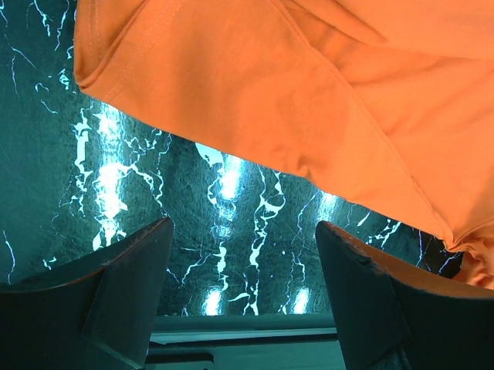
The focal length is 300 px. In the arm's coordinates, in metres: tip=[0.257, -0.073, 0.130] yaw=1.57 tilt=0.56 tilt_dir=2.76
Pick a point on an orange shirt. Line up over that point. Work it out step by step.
Orange shirt: pixel (363, 98)
Spot straight below the gripper: (213, 163)
Gap right in the image ≈ 0.129 m
Gap up in the image ≈ 0.055 m
Image right, in the arm's axes = (cos(yaw), sin(yaw)) = (cos(1.57), sin(1.57)) = (0.001, 1.000)
Image up, in the arm's axes = (-sin(yaw), cos(yaw)) = (-1.000, 0.001)
Move = gap right * image right + gap up * image up = 0.129 * (0.001, 1.000) + 0.055 * (-1.000, 0.001) = (-0.055, 0.129) m
New position = tip + move = (0.257, -0.073) + (-0.055, 0.129) = (0.202, 0.056) m
Length of the move = sqrt((-0.055)^2 + 0.129^2) = 0.140 m
Lined up before the move (within 0.02 m)? 0.140 >= 0.02, so no
